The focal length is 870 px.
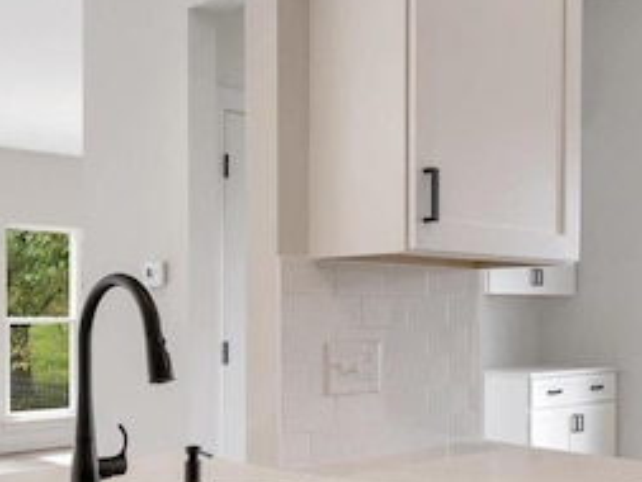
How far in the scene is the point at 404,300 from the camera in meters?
2.06

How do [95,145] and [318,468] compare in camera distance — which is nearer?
[318,468]

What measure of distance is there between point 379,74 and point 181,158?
2.19 metres

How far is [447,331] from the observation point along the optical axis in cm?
215

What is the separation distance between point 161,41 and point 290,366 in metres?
2.60

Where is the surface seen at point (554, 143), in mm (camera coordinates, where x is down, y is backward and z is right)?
(-222, -1995, 539)

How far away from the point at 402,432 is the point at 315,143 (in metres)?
0.70

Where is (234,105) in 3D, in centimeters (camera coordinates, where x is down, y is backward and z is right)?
(-59, -400, -37)

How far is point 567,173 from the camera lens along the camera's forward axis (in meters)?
2.02

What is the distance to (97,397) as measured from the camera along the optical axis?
14.5 feet

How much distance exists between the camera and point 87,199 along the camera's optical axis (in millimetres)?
4599

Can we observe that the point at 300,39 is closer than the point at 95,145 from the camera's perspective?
Yes

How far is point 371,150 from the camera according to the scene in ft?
5.90

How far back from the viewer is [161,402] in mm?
3980

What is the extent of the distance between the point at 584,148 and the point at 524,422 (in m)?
1.83

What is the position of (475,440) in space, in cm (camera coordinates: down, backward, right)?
(51, -217, 40)

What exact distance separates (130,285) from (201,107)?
2.52 metres

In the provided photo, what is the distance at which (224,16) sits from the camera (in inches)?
158

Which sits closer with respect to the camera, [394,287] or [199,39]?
[394,287]

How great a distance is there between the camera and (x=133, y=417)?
4.14 meters

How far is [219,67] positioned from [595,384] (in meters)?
2.78
